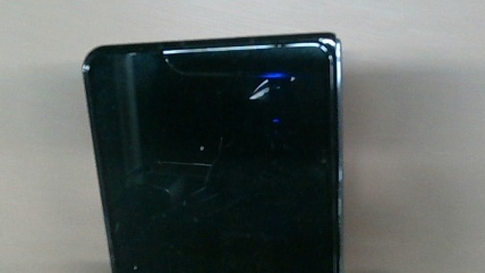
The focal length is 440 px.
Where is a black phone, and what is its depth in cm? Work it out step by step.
Position in the image: (215, 136)
Edge pixels: (107, 240), (340, 226)
Span in the image = √((340 - 107)² + (240 - 226)²) = 233 px
Actual span ≈ 7.2 cm
Depth = focal length × actual span / span in the image = 440 × 7.2 / 233 = 13.6 cm
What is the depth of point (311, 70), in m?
0.116
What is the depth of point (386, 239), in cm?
17.2
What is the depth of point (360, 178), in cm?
16.8
